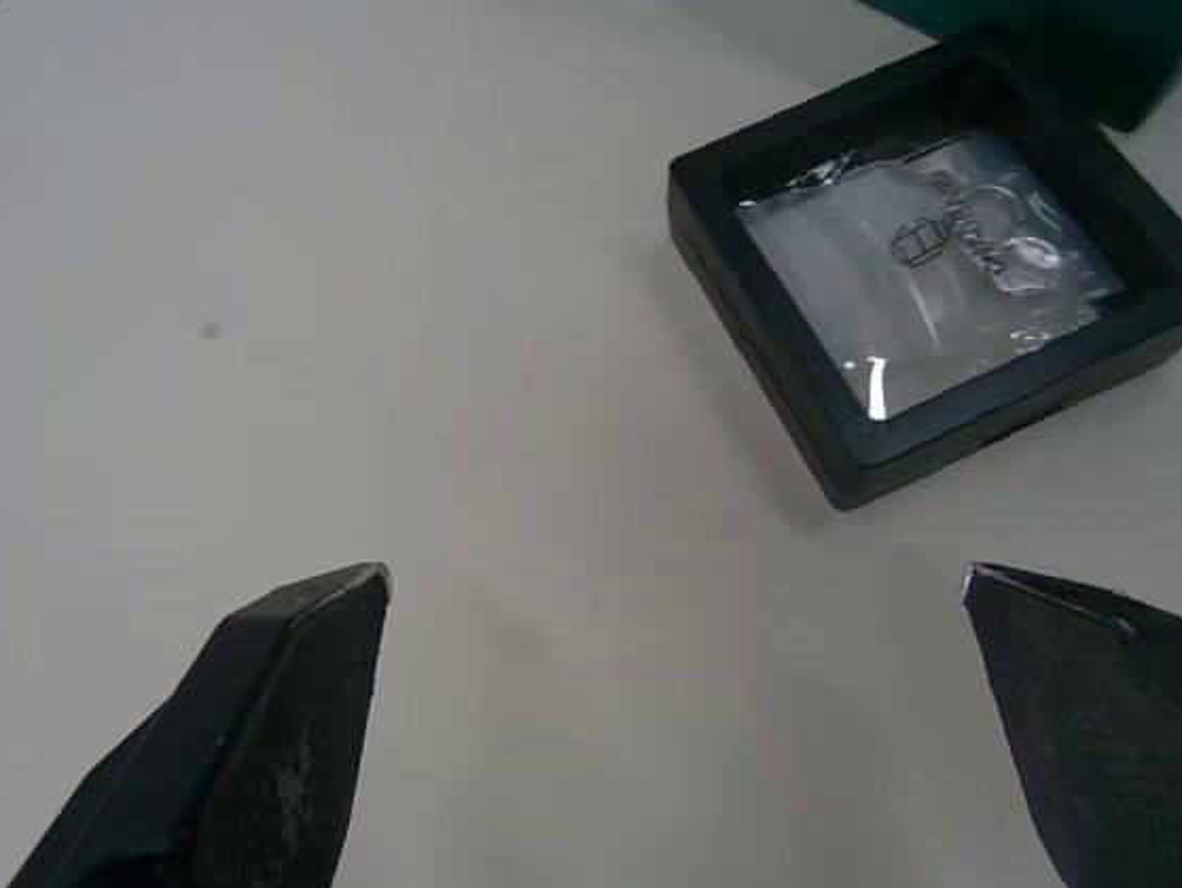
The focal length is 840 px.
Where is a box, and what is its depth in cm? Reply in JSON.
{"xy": [969, 83], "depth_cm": 15.1}
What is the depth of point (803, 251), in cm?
15.4
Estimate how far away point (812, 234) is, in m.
0.155
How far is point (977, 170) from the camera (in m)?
0.152
